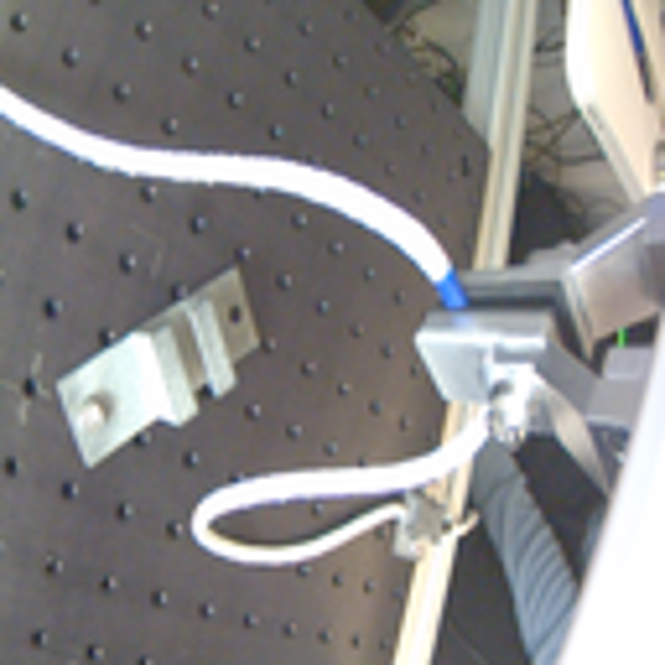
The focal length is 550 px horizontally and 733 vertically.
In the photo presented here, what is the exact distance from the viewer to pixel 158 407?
22.0 centimetres

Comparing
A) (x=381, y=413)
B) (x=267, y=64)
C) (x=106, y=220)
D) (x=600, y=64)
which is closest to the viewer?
(x=106, y=220)

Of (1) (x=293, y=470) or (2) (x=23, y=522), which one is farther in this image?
(1) (x=293, y=470)

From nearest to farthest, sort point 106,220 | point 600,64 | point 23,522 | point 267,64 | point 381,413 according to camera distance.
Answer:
point 23,522 < point 106,220 < point 267,64 < point 381,413 < point 600,64

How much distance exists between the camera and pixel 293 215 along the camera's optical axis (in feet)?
0.891

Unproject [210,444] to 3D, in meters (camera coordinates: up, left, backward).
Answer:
(-0.036, 0.054, -0.245)

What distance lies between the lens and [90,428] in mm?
208

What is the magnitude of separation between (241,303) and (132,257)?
0.053 metres

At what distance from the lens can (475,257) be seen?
1.186 ft

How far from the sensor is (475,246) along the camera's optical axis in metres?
0.358

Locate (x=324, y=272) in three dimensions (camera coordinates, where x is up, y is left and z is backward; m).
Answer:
(0.025, 0.002, -0.283)

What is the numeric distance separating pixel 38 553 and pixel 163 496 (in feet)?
0.189

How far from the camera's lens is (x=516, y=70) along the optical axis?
0.415 metres

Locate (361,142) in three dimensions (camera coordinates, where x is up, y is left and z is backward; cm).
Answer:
(8.1, -1.8, -30.0)

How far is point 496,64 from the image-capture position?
0.413 m

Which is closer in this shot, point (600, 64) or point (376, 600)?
point (376, 600)

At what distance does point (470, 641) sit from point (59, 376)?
1.601 feet

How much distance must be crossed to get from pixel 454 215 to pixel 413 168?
43 mm

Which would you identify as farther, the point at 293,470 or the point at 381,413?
the point at 381,413

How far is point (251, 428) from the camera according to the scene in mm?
258

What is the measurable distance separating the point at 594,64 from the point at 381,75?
0.278 metres

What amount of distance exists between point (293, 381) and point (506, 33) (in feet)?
0.959

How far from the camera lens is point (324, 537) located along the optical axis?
27.5 centimetres
